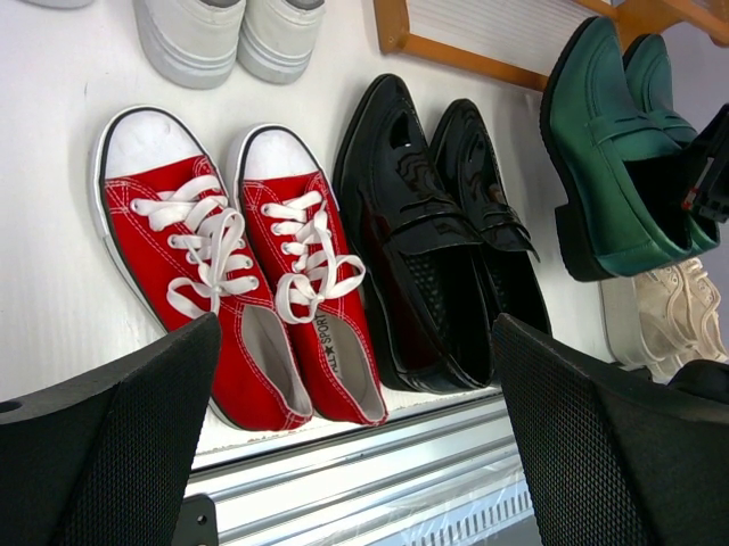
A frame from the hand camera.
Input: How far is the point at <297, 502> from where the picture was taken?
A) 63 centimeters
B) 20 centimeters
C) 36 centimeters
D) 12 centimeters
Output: C
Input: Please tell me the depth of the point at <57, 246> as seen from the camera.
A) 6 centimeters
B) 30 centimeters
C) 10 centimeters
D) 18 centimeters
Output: B
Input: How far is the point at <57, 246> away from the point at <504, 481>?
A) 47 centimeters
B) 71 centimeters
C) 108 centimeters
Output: A
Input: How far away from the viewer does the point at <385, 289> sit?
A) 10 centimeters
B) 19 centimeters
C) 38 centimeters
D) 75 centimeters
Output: C
